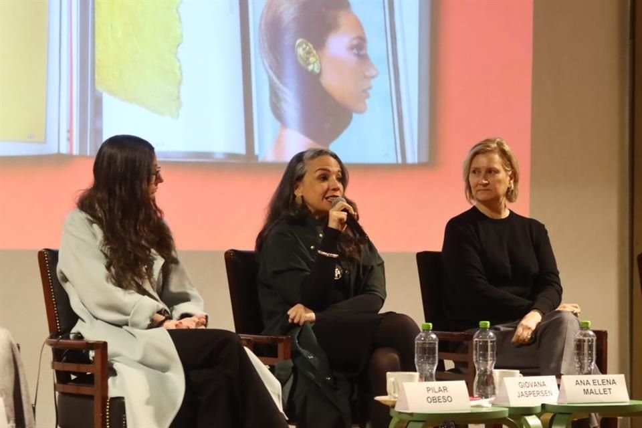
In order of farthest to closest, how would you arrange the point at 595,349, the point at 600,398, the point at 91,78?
1. the point at 91,78
2. the point at 595,349
3. the point at 600,398

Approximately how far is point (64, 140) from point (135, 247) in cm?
239

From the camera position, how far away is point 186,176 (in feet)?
29.6

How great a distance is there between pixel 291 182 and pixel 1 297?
1.99 meters

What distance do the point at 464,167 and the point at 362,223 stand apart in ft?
5.54

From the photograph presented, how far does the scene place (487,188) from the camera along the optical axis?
7.71m

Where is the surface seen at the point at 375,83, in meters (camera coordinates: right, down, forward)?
(0.25, -0.60, 9.27)

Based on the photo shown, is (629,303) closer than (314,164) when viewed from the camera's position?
No

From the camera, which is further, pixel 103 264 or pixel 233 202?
pixel 233 202

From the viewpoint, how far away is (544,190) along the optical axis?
1002 centimetres

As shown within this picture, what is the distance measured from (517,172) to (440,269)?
1.63 ft

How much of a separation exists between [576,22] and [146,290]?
4224mm

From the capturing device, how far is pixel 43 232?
8.67m

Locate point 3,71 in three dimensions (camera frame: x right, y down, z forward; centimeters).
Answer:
(-135, -61, 848)

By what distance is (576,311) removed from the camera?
725 cm

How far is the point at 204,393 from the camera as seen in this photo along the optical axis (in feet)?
19.0

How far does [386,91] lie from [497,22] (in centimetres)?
80

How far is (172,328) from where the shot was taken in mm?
6125

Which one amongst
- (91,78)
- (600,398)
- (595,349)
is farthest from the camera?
(91,78)

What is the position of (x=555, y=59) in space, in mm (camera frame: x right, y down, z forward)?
(1170, -769, 9969)

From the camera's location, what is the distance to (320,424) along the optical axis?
6.34m

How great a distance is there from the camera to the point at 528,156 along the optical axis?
9844mm

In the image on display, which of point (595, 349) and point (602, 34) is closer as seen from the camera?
point (595, 349)
